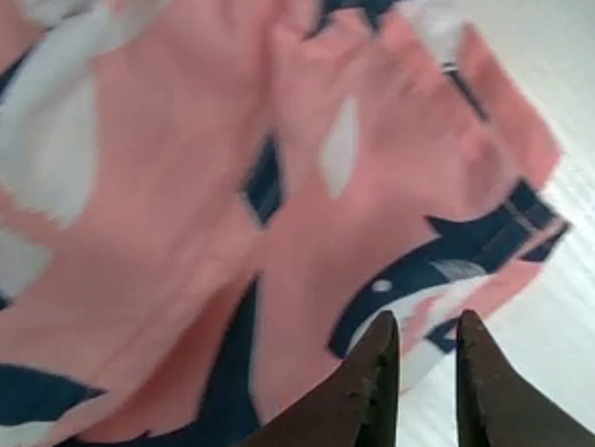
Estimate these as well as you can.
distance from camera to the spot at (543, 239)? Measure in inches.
About 8.9 inches from the camera.
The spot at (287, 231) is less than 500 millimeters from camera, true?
yes
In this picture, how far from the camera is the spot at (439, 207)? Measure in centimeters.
The depth is 22.8 centimeters.
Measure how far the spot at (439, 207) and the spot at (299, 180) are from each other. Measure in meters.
approx 0.042 meters
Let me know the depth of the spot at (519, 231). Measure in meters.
About 0.226 meters from the camera.
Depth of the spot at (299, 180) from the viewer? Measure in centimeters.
Around 22.9 centimeters.
